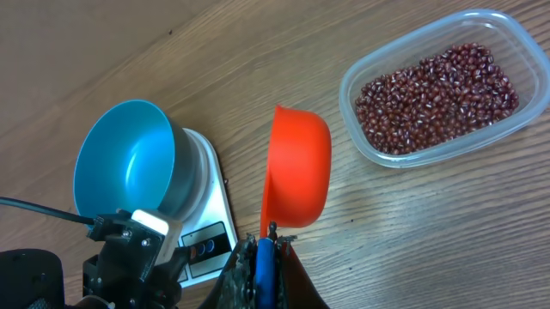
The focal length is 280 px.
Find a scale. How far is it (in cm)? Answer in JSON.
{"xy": [209, 235], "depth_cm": 35.7}
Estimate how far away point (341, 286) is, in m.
0.30
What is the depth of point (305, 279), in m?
0.07
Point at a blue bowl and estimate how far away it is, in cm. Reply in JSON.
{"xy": [134, 175], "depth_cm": 40.5}
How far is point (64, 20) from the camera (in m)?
0.45
